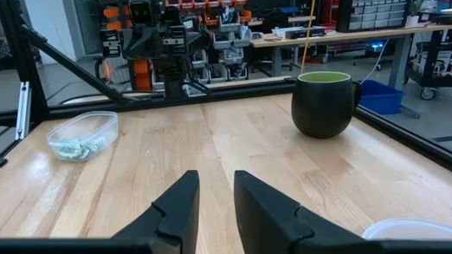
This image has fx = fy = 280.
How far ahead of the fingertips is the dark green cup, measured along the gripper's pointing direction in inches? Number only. 13.9
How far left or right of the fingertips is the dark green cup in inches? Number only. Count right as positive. +8.6
